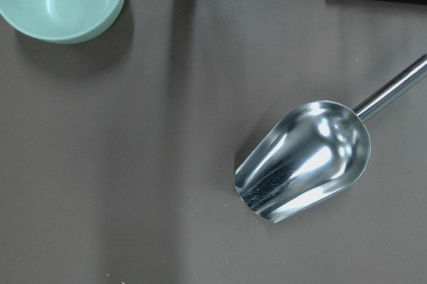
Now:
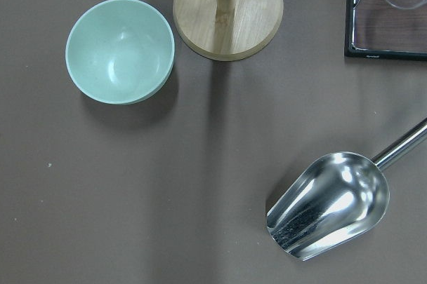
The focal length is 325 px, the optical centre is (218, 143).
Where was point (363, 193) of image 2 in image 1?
[341, 148]
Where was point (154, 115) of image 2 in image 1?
[105, 60]
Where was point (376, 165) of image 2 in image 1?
[357, 116]
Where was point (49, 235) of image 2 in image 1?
out of view
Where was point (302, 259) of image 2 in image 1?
[273, 221]
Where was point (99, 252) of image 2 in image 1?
[43, 218]
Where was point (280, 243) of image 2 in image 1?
[249, 204]
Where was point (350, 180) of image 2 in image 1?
[327, 134]
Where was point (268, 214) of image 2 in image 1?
[236, 173]
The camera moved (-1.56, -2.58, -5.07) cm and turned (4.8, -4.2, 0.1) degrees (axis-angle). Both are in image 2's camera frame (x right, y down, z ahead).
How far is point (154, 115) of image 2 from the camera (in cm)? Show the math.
In image 1: (105, 60)
Lens distortion: small
With the camera's turn undone = (105, 60) rotated by (-4.8, 4.2, -0.1) degrees = (133, 90)
Disparity in y = 90 − 115 = -25 px
Pixels from centre = 90 − 143 = -53 px
Depth = (focal length × move down − pixels from centre × move ahead) / disparity = (325 × (-2.58) − (-53) × (-5.07)) / (-25) = (-838.5 − 268.71) / (-25) = -1107.21 / (-25) = 44.3 cm
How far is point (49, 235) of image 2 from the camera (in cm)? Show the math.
In image 1: out of view, so can't triangulate
Estimated depth ≈ 42.8 cm
